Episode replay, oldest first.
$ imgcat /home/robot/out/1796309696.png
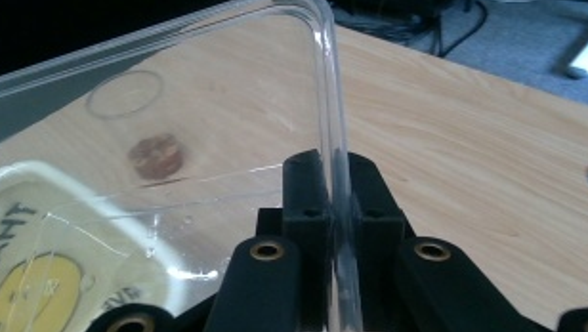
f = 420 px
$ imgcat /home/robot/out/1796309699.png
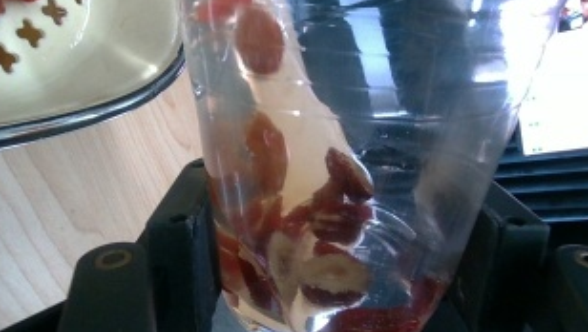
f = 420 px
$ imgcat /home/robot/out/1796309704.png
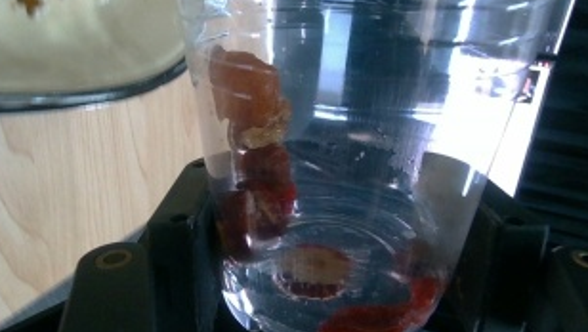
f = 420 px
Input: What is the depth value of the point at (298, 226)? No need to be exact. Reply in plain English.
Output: The point at (298, 226) lies at roughly 7 centimetres from the camera.
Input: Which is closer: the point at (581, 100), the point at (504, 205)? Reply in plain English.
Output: Of the point at (581, 100) and the point at (504, 205), the one in front from the camera's view is the point at (504, 205).
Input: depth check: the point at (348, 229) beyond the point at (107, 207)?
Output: no
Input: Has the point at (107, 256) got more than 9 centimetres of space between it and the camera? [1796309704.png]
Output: no
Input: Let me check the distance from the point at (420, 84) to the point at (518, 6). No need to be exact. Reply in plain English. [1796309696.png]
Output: The distance separating the point at (420, 84) and the point at (518, 6) is roughly 160 centimetres.
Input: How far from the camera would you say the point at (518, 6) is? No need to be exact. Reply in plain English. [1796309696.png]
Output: The distance from the camera to the point at (518, 6) is 174 centimetres.
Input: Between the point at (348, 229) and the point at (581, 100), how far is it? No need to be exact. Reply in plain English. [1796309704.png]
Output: The vector from the point at (581, 100) to the point at (348, 229) has a length of 247 centimetres.
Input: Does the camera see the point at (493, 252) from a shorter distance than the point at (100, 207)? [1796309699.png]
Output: yes
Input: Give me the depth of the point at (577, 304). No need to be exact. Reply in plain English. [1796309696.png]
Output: Relative to the camera, the point at (577, 304) sits at a depth of 29 centimetres.
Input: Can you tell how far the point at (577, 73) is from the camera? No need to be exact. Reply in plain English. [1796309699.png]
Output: The camera depth at the point at (577, 73) is 215 centimetres.
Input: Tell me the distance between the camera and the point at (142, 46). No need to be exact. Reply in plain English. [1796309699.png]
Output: The depth of the point at (142, 46) is 12 centimetres.
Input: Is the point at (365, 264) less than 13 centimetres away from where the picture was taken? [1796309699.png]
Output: yes
